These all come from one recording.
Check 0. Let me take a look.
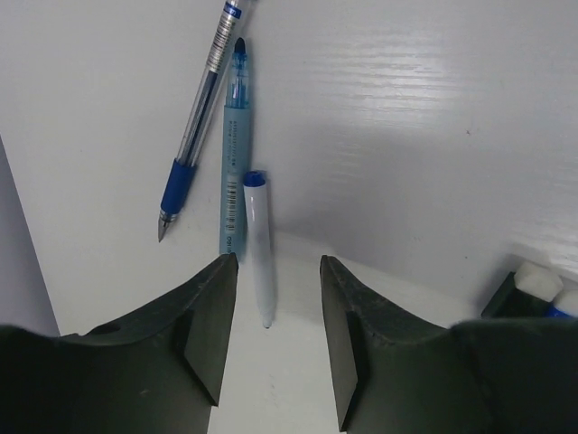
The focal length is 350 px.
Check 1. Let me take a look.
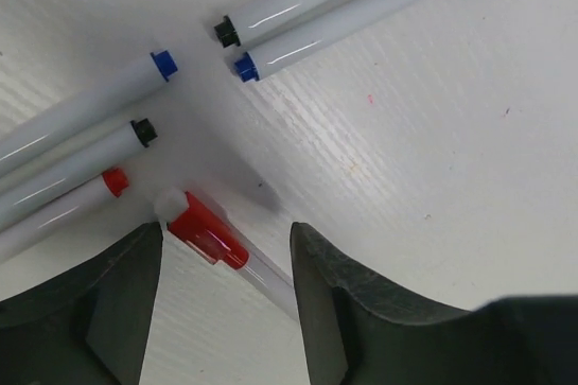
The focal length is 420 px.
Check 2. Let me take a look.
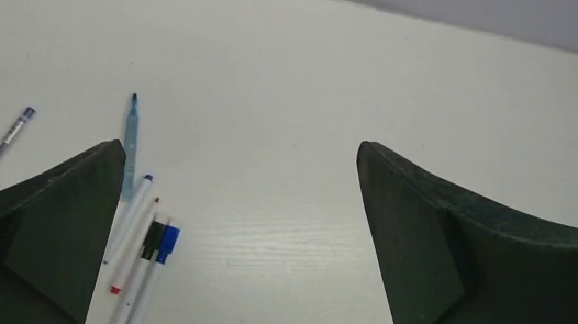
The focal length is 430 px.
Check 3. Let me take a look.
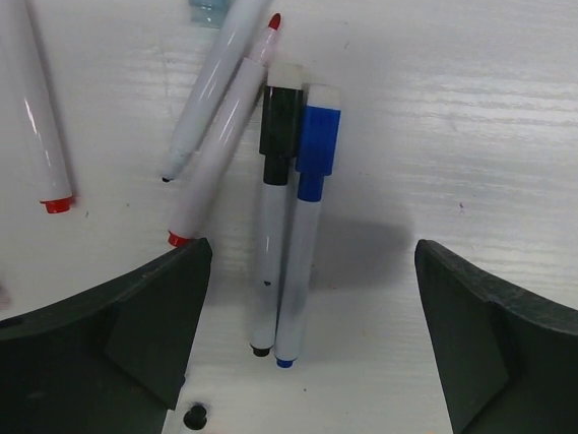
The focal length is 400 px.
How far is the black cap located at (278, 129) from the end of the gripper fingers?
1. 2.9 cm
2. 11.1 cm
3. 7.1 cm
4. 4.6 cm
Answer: 4.
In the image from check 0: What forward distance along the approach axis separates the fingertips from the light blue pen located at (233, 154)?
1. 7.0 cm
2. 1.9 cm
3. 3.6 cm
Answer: 3.
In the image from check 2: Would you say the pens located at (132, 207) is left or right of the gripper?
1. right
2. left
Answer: 2.
